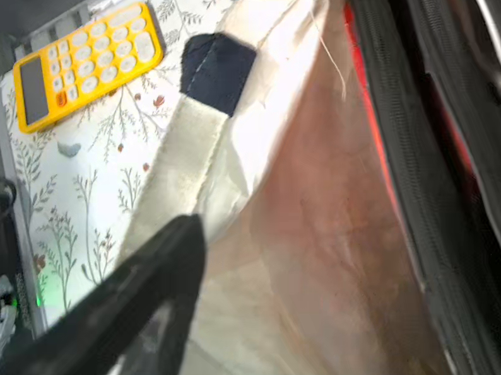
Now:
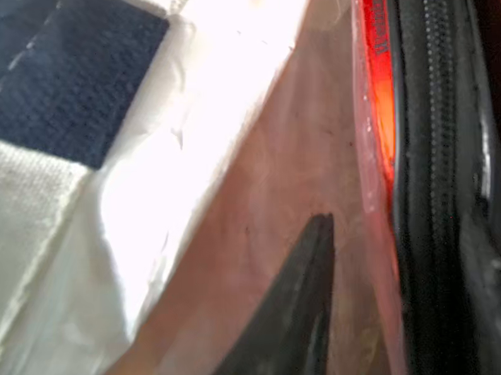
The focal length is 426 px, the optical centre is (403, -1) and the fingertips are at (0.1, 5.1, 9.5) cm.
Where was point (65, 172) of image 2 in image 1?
[219, 116]
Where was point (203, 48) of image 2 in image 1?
[271, 66]
